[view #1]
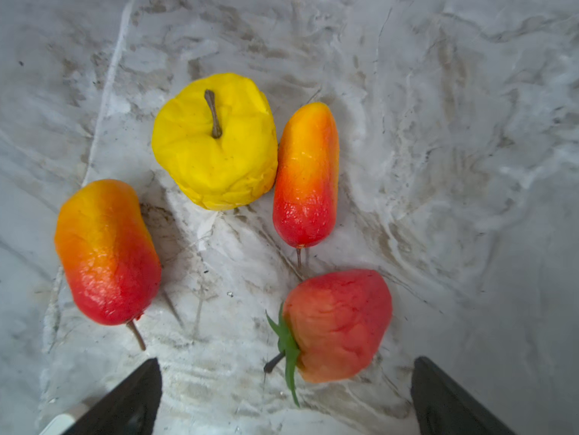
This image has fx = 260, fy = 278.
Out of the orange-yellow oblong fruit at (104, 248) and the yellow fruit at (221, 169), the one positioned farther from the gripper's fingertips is the orange-yellow oblong fruit.
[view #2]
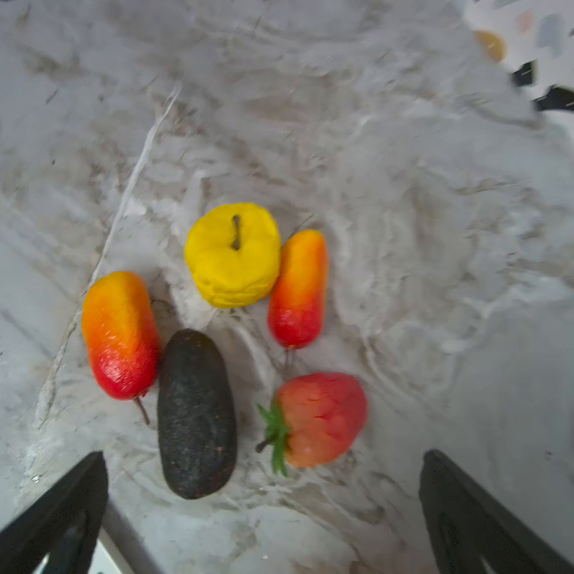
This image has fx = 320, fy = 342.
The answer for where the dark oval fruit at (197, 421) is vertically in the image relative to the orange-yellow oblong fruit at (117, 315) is down.
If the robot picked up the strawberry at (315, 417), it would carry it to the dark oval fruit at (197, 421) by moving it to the left in the frame.
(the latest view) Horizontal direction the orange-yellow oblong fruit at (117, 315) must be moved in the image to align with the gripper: right.
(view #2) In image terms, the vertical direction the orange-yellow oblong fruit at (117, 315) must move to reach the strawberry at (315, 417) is down.
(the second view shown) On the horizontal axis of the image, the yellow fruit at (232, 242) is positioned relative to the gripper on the left.
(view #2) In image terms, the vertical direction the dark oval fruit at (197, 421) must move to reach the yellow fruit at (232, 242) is up.
